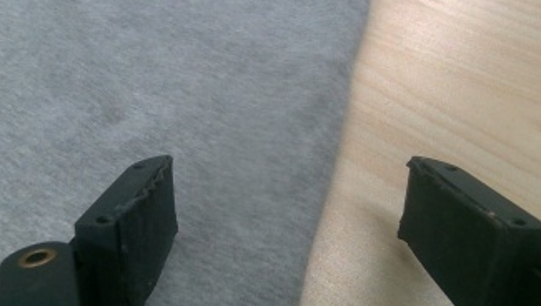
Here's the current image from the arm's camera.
Depth check: is the spot at pixel (463, 162) in front of the spot at pixel (533, 293) from the camera's point of view? True or false?
false
how far is the spot at pixel (110, 286) from the spot at pixel (398, 208) in real life
Measure in centimetres.
9.1 centimeters
Please report the distance between the lens and the spot at pixel (97, 62). Measure in centimetres.
15.1 centimeters
Measure the spot at pixel (233, 165) to the spot at pixel (463, 162), straight line. Measure in centimetres.
8.1 centimeters
Measured from the camera, is the spot at pixel (233, 165) farther than the spot at pixel (20, 263)? True or false?
true
How much distance separates the camera from the spot at pixel (398, 208)? Measure in centimetres.
12.2 centimeters
Please tell me the depth of the spot at pixel (110, 286) as seen from the camera. Measure in centimetres.
6.5 centimeters
